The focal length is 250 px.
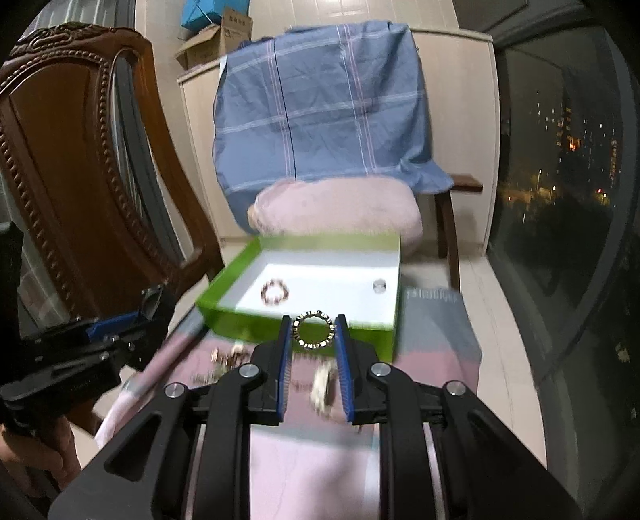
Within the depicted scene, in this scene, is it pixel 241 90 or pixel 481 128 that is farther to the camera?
pixel 241 90

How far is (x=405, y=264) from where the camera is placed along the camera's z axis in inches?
45.40

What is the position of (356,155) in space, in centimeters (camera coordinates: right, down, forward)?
(15.1, -43.1, 96.1)

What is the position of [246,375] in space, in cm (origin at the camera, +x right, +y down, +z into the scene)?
(-2.3, 3.7, 7.0)

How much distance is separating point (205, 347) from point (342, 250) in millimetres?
285

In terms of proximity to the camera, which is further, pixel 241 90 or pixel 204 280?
pixel 241 90

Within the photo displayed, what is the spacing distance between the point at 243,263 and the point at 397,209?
1.065ft

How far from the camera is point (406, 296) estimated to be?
14.39 inches

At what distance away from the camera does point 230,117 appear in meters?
0.95

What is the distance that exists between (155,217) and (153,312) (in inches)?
48.67

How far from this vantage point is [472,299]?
2.901ft

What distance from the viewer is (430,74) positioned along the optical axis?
28.70 inches

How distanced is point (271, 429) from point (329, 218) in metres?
0.37

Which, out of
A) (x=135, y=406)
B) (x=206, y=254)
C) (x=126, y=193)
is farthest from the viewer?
(x=206, y=254)

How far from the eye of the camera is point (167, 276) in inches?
13.06

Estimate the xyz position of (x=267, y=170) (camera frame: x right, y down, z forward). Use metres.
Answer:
(-0.221, -0.377, 0.983)

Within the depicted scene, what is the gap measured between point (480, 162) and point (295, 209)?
0.90 metres

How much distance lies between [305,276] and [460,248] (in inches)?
39.77

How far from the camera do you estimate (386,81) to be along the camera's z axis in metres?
0.79

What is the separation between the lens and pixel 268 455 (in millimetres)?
195

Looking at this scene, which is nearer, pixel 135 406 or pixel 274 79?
pixel 135 406

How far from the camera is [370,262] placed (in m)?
0.43

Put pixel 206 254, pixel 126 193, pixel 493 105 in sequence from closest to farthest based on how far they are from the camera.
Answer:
1. pixel 126 193
2. pixel 206 254
3. pixel 493 105
